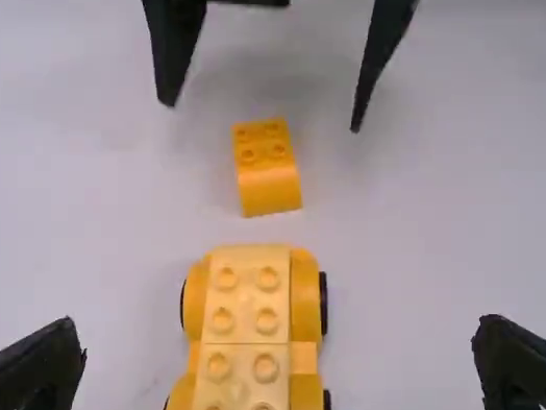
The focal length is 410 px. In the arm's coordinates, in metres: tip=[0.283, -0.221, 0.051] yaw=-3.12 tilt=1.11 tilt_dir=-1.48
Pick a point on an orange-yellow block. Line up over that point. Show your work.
Orange-yellow block: at (266, 169)
Going straight down, the gripper lands at: (303, 391)
Error right in the picture ~ -0.016 m
Error up in the picture ~ 0.107 m
Picture right, in the arm's axes = (cos(yaw), sin(yaw)) = (cos(-3.12), sin(-3.12)) = (-1.000, -0.022)
Picture up, in the arm's axes = (-sin(yaw), cos(yaw)) = (0.022, -1.000)
Move = error right * picture right + error up * picture up = -0.016 * (-1.000, -0.022) + 0.107 * (0.022, -1.000) = (0.018, -0.107) m
Goal = tip + move = (0.283, -0.221) + (0.018, -0.107) = (0.301, -0.328) m
Distance to move = sqrt(0.018**2 + (-0.107)**2) = 0.109 m
Lined up before the move (within 0.02 m)? 0.109 >= 0.02, so no
